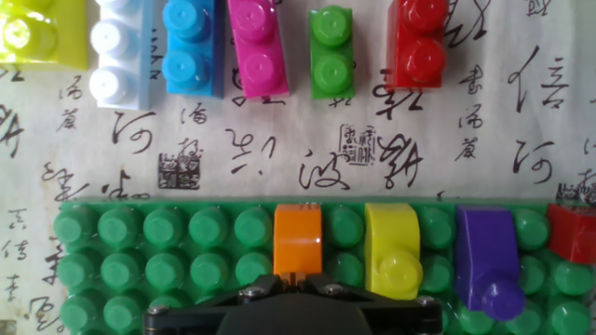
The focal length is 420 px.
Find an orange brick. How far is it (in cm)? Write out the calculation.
Pixel: (296, 231)
Edge pixels: (274, 239), (321, 239)
Size in pixels = 321 - 274 = 47 px
Real size ≈ 3.2 cm
Depth = focal length · real size / size in pixels = 420 · 3.2 / 47 = 28.6 cm
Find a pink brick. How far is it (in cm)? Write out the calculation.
Pixel: (253, 14)
Edge pixels: (236, 51), (280, 44)
Size in pixels = √((280 - 236)² + (51 - 44)²) = 45 px
Real size ≈ 3.0 cm
Depth = focal length · real size / size in pixels = 420 · 3.0 / 45 = 28.0 cm
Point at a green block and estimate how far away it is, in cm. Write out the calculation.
Pixel: (331, 49)
Edge pixels: (310, 52), (352, 51)
Size in pixels = √((352 - 310)² + (52 - 51)²) = 42 px
Real size ≈ 2.9 cm
Depth = focal length · real size / size in pixels = 420 · 2.9 / 42 = 29.0 cm
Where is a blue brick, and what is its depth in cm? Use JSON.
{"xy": [193, 17], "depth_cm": 26.2}
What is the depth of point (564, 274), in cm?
28.6
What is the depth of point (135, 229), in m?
0.296
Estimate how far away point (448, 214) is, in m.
0.295
